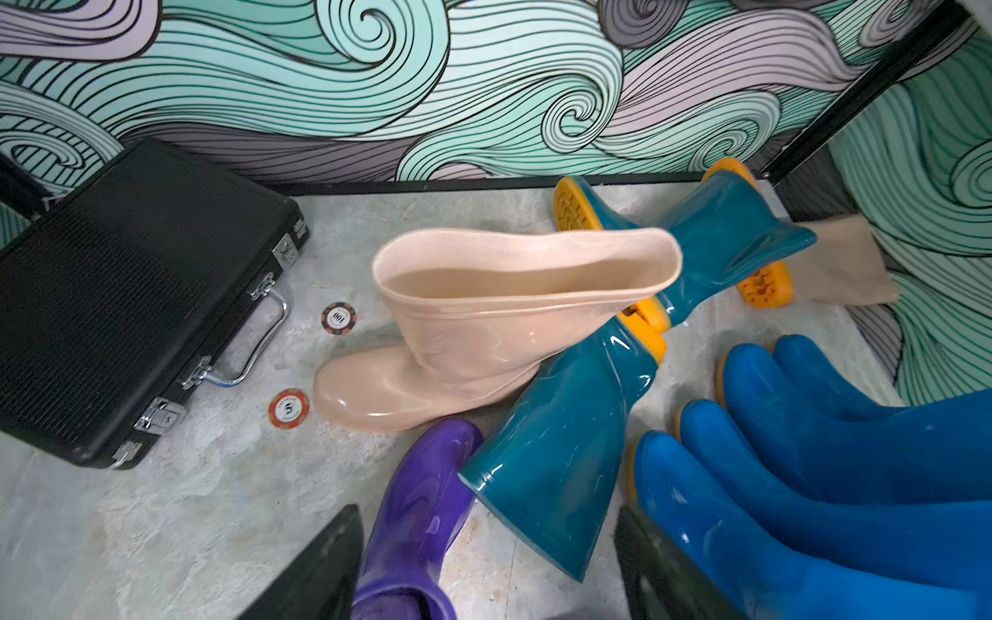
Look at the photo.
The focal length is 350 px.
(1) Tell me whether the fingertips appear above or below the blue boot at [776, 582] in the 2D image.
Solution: In the 2D image, the fingertips are above the blue boot at [776, 582].
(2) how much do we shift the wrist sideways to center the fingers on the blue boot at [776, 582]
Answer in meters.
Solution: Something like 0.247 m right.
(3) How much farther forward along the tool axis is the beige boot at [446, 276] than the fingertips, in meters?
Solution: Roughly 0.121 m.
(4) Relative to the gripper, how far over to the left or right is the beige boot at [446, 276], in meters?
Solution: Probably 0.024 m left.
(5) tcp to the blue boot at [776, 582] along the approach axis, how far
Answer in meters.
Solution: Roughly 0.107 m ahead of the tips.
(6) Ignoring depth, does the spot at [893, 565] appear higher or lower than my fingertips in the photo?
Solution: In the photo, the spot at [893, 565] appears lower than the fingertips.
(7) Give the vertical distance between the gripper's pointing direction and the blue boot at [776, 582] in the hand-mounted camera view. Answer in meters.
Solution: You need 0.237 m down.
